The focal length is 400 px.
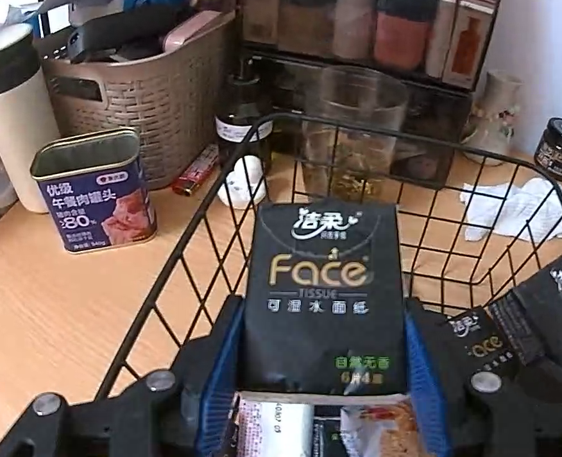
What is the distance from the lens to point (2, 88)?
0.248m

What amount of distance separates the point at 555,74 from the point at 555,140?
8.5 centimetres

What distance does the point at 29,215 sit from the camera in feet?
1.146

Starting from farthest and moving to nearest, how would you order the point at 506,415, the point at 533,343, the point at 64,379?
1. the point at 64,379
2. the point at 533,343
3. the point at 506,415

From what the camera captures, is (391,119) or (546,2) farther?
(546,2)

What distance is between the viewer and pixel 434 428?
74 mm

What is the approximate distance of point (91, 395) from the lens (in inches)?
9.16

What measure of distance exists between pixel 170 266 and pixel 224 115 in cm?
22.0

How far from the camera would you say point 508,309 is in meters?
0.106

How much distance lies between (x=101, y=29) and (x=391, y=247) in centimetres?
28.2

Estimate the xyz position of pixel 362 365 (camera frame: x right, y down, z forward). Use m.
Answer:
(0.021, 0.037, 0.099)

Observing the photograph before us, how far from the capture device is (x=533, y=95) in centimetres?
40.3

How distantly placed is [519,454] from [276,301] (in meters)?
0.075

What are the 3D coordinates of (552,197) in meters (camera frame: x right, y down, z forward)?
(0.279, -0.028, 0.338)

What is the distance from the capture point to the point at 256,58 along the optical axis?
35.1 centimetres

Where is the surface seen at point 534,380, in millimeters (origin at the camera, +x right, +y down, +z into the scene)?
(74, 48, 94)

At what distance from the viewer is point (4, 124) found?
26.9 cm

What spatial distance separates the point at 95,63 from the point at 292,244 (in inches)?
9.96

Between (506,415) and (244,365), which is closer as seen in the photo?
(506,415)

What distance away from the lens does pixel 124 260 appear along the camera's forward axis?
1.040 feet

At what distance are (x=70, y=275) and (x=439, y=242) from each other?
327mm

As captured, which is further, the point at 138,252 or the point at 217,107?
the point at 217,107

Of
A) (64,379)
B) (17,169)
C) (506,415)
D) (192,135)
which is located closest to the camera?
(506,415)
